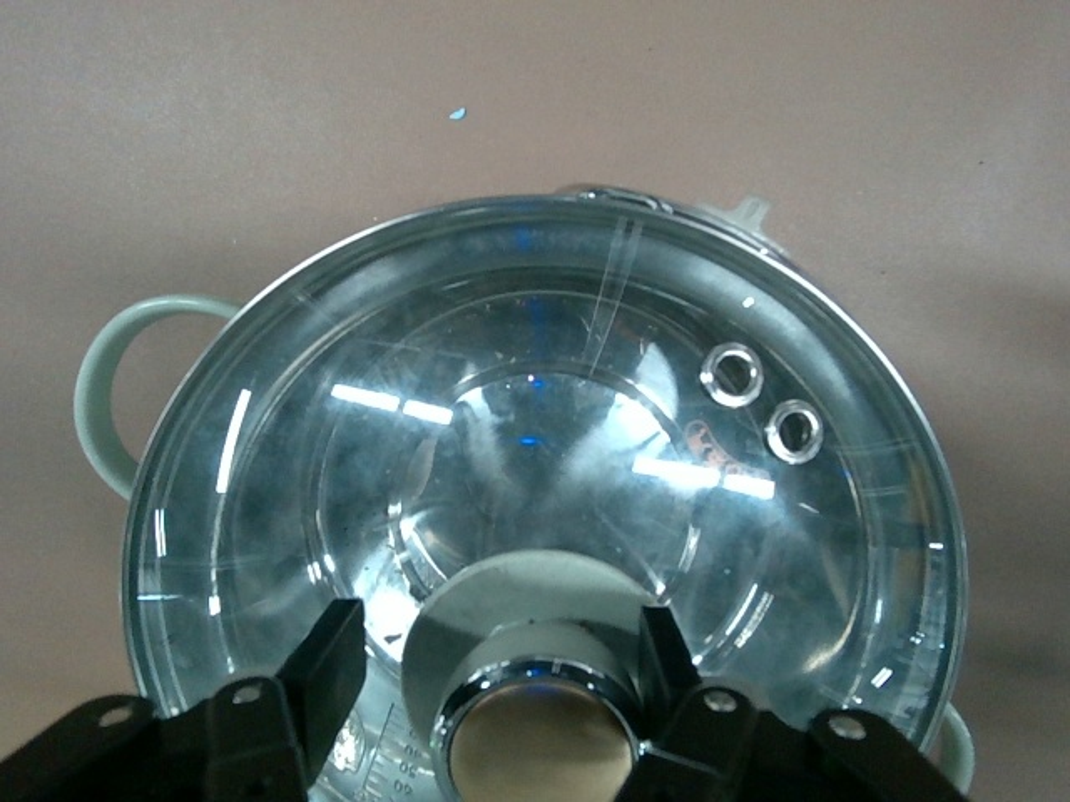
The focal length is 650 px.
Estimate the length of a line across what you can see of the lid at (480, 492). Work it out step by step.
Physical span ≈ 22.0 cm
Edges: (129, 526), (936, 448)
Span in the image = √((936 − 129)² + (526 − 448)²) = 811 px
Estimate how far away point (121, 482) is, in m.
0.20
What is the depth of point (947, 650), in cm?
18.2
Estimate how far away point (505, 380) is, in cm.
26.0
